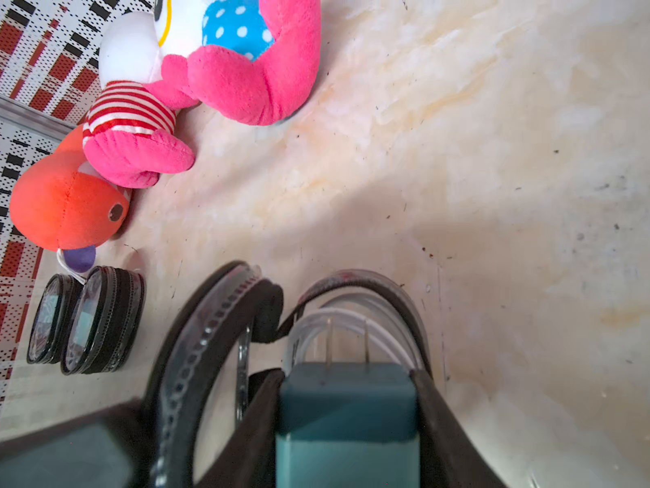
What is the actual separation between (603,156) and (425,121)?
0.294 feet

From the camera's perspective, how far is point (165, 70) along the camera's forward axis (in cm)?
23.3

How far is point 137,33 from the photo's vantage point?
306 millimetres

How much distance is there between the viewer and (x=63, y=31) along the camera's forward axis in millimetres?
515

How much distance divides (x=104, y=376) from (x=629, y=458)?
1.446 ft

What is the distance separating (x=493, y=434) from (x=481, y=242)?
0.083 meters

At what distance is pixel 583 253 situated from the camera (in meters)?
0.112

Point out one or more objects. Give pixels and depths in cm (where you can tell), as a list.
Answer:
- open case (410,304)
- white cable (345,314)
- teal plug adapter (347,417)
- prongs (328,338)
- table (542,168): 12.7 cm
- purple tag (79,257): 34.6 cm

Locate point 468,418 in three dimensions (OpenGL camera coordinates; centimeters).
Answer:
(6.8, -7.7, -12.5)

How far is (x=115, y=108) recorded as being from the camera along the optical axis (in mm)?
290

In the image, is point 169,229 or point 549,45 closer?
point 549,45

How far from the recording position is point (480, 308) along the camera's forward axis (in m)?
0.131

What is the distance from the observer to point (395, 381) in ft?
0.276

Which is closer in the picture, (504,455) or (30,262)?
(504,455)

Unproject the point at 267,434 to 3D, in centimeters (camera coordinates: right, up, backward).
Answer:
(-1.5, -4.6, -7.2)

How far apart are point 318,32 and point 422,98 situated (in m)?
0.089

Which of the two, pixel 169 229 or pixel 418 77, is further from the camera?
pixel 169 229

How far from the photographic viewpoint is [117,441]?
0.218 feet
